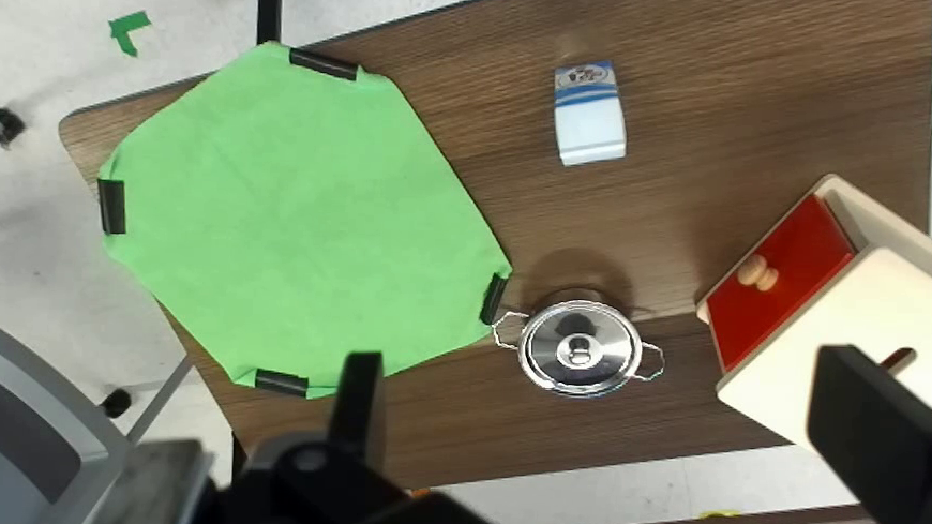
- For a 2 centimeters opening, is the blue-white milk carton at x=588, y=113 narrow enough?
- nope
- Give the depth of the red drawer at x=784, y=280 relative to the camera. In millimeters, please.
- about 544 millimeters
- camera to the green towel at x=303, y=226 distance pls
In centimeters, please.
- about 64.3 centimeters
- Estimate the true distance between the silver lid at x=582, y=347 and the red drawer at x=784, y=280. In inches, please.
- about 7.1 inches
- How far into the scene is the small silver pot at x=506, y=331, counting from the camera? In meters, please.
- about 0.685 meters
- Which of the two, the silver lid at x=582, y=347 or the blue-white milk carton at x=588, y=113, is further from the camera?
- the silver lid
